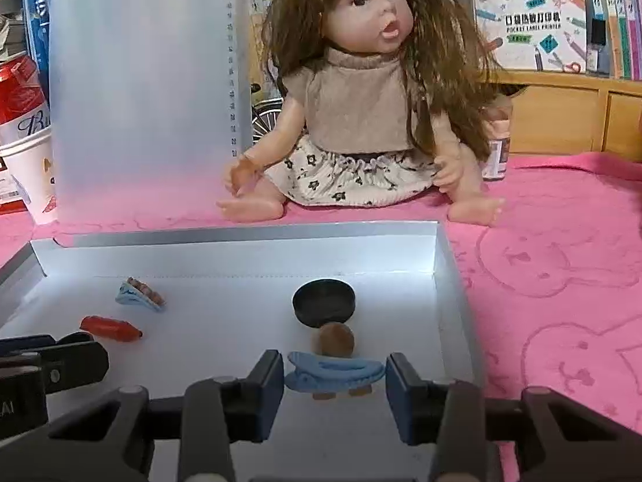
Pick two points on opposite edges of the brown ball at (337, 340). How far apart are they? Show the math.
Real span: about 1.7 cm
Opposite edges: (318, 340), (354, 340)
Span in the image = 354 - 318 = 36 px
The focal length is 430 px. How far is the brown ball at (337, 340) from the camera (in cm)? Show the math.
Depth = focal length * real span / span in the image = 430 * 1.7 / 36 = 20.3 cm
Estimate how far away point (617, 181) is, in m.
0.341
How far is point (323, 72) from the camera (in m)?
0.313
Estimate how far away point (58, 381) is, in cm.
14.2
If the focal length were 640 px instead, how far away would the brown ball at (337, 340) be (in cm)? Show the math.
Depth = focal length * real span / span in the image = 640 * 1.7 / 36 = 30.2 cm
